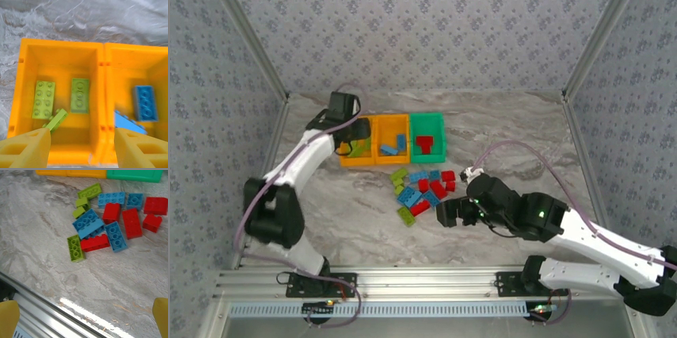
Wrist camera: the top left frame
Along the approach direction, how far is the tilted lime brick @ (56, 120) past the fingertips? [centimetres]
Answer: 10.2 cm
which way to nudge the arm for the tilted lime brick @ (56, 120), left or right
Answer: Left
